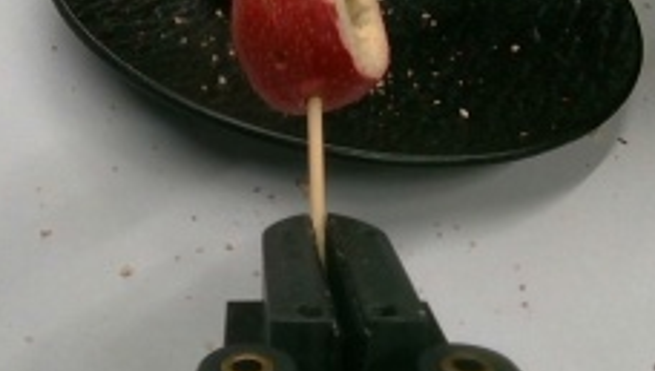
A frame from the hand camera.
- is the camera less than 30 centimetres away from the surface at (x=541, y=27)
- yes
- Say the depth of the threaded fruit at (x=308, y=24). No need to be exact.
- 9 centimetres
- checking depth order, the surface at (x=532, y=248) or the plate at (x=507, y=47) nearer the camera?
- the surface at (x=532, y=248)
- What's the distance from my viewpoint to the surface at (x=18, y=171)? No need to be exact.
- 16 centimetres
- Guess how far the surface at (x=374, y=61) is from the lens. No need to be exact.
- 10 centimetres
